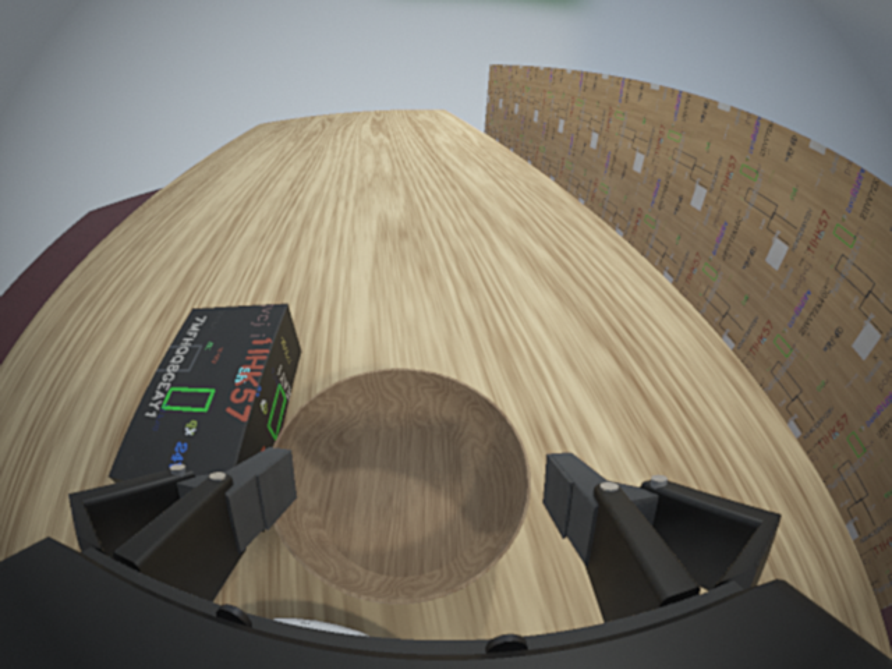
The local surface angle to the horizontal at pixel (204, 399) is 0 degrees.
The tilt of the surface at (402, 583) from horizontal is 44 degrees.
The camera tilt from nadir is 48 degrees.
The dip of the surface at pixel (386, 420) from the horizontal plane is 44 degrees.
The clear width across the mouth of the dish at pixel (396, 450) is 11.7 centimetres.
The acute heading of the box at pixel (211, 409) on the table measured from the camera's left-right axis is 85 degrees.
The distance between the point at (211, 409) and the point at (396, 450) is 10.3 centimetres.
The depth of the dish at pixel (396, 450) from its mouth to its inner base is 3.4 centimetres.
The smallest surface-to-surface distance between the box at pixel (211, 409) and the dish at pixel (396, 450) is 1.3 centimetres.
